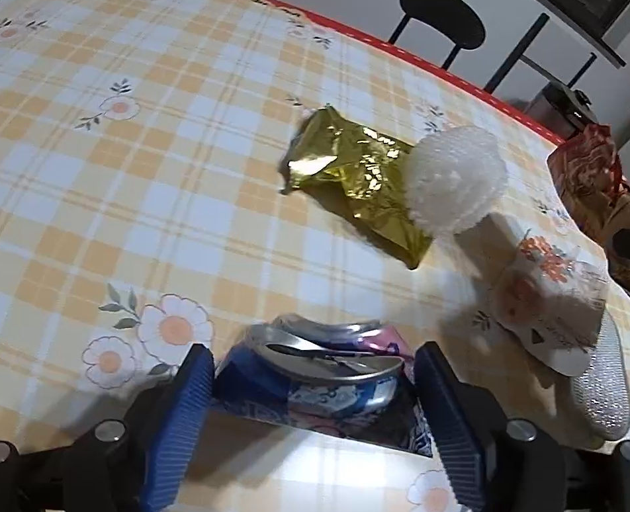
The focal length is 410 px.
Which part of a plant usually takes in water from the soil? The roots
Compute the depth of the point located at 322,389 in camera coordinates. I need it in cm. around 10.0 centimeters
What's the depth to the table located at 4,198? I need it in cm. around 19.2 centimeters
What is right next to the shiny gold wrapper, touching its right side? A bumpy, whitish translucent lump
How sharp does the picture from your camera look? It looks a little soft and grainy, but the main things are clear enough to make out.
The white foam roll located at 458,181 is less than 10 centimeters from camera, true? no
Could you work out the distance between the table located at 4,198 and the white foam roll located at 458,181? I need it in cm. around 28.2 centimeters
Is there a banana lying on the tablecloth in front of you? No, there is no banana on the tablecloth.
